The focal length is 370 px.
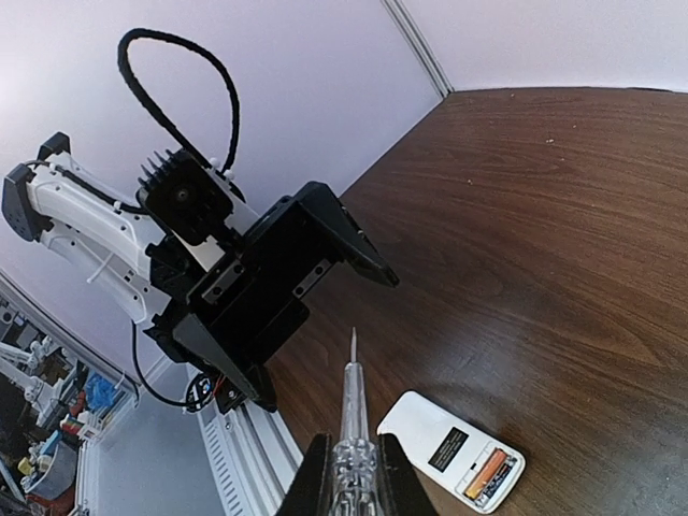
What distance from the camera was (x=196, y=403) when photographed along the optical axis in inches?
19.73

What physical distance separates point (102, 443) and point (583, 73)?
1.233 metres

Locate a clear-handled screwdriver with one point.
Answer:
(352,414)

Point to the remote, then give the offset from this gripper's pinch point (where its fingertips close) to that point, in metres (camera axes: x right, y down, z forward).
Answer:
(452, 452), offset (0.079, 0.100, 0.160)

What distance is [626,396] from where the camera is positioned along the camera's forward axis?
0.687 ft

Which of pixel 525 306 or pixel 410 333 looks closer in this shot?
pixel 525 306

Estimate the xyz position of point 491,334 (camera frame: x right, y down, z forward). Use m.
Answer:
(0.136, 0.076, 0.326)

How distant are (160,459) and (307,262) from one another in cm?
47.6

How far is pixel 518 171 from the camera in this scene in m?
0.463

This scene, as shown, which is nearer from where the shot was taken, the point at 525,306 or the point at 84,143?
the point at 525,306

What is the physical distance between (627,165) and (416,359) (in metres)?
0.349

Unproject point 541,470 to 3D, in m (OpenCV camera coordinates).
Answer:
(0.144, 0.161, 0.214)

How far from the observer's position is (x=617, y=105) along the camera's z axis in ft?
1.384

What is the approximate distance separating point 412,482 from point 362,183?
2.208 feet

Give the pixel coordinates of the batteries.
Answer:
(486,473)

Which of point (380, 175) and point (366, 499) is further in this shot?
point (380, 175)

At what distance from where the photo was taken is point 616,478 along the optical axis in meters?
0.174

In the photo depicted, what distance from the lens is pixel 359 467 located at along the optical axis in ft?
0.240

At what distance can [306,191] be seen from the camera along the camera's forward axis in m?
0.218

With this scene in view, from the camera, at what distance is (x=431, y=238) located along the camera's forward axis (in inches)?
18.76
